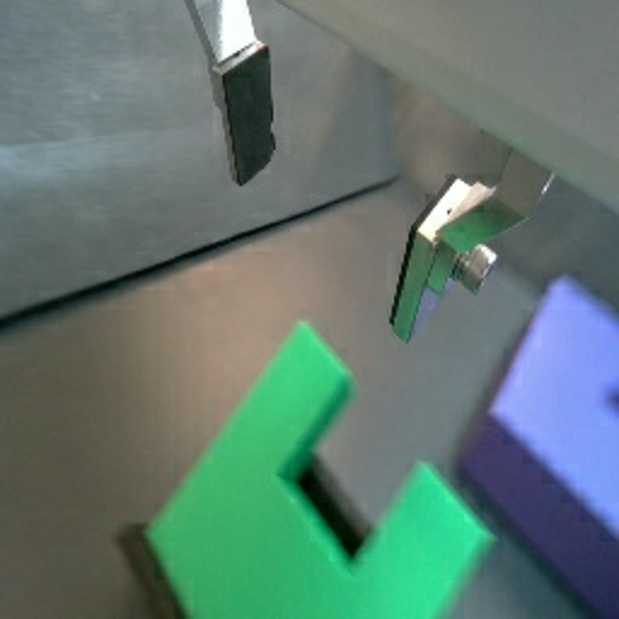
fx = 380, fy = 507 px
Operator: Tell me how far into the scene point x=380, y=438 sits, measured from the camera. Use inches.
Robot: It's 10.8 in away.
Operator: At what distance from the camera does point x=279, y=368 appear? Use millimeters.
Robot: Roughly 173 mm.
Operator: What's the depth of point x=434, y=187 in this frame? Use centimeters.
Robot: The depth is 54.4 cm.
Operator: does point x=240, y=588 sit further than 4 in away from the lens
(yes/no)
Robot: yes
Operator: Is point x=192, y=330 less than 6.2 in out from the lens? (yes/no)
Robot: no
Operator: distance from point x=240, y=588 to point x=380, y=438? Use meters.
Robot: It's about 0.151 m.
